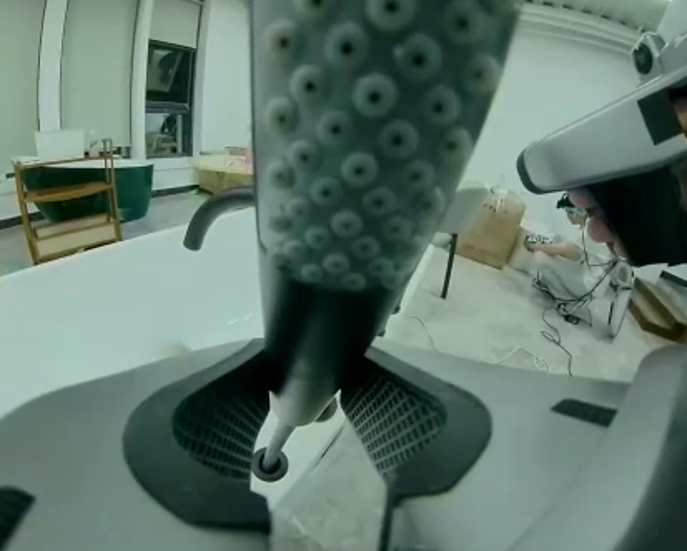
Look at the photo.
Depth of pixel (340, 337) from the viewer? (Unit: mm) 68 mm
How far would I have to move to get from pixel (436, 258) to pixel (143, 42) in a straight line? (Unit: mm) 3636 mm
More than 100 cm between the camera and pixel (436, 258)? yep
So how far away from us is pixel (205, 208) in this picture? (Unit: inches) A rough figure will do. 10 in
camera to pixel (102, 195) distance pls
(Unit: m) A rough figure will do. 1.33 m
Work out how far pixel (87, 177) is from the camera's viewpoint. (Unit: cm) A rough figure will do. 116 cm
